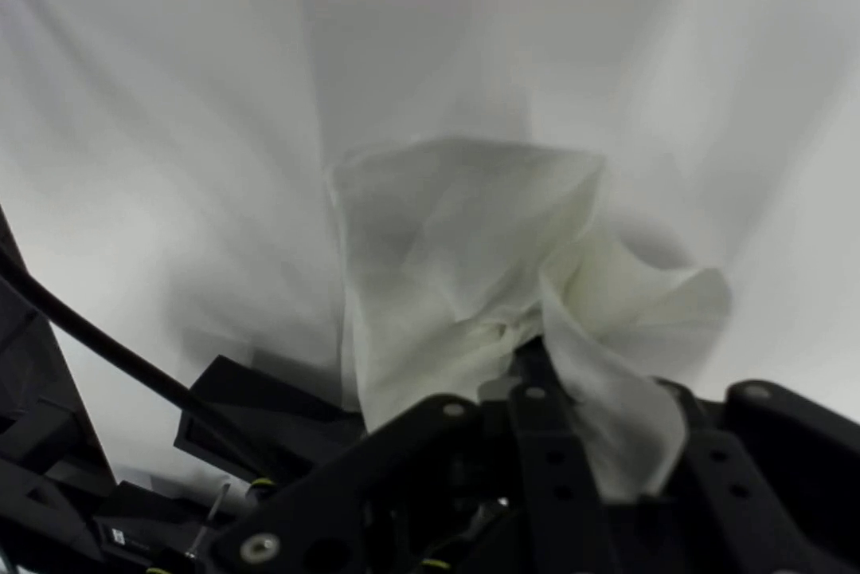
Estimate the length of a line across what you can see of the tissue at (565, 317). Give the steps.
Actual size ≈ 10.5 cm
Endpoints: (344, 255), (703, 357)
Apparent size = √((703 - 344)² + (357 - 255)²) = 373 px
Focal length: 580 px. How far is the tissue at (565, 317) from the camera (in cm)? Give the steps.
Depth = focal length · actual size / apparent size = 580 · 10.5 / 373 = 16.3 cm
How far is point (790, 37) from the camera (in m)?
0.115
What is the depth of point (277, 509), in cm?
9.2
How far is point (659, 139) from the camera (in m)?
0.133
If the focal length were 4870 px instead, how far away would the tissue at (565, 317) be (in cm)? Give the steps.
Depth = focal length · actual size / apparent size = 4870 · 10.5 / 373 = 137.1 cm
